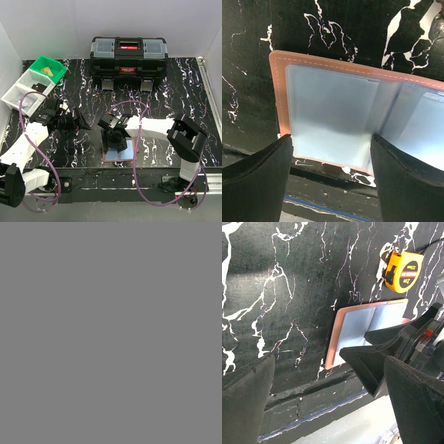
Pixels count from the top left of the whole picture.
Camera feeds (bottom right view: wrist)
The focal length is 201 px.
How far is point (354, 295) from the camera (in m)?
0.27
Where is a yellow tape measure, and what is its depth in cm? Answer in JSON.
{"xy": [403, 271], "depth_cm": 27.1}
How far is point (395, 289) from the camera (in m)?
0.28
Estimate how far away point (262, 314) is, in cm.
20.3
